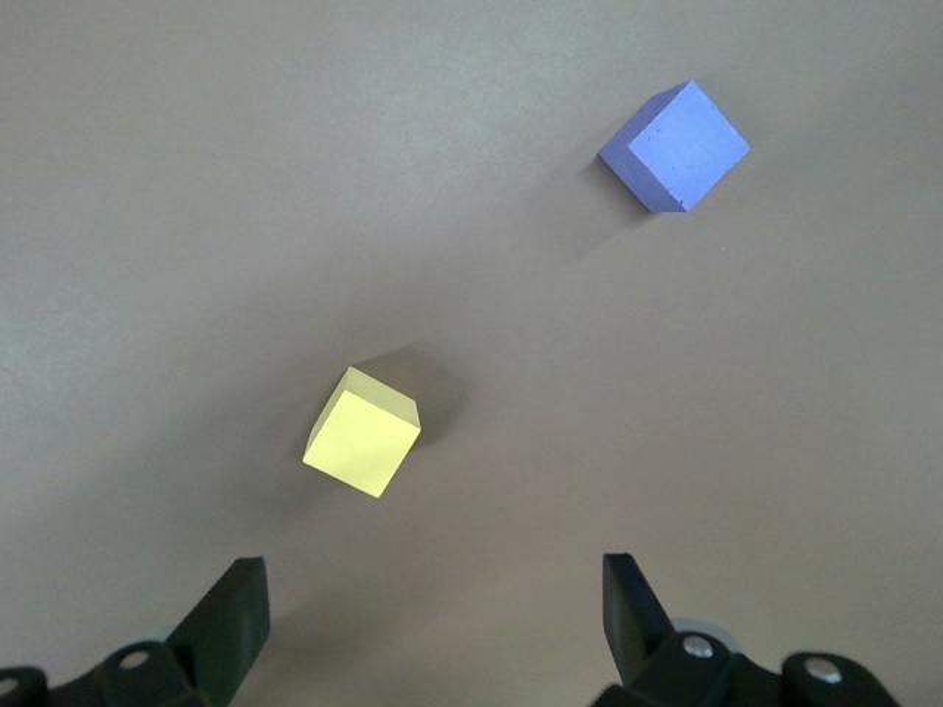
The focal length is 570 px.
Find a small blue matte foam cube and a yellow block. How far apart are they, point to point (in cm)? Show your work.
Small blue matte foam cube: pixel (679, 143), depth ≈ 36.8 cm
Yellow block: pixel (364, 433), depth ≈ 38.9 cm
Difference in the image plane ≈ 28.2 cm
Depth difference = 38.9 - 36.8 = 2.1 cm
Total distance = √(difference in the image plane² + depth difference²) = √(28.2² + 2.1²) = 28.3 cm
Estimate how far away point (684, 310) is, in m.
0.461
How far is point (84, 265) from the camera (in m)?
0.395
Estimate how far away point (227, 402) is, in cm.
43.4
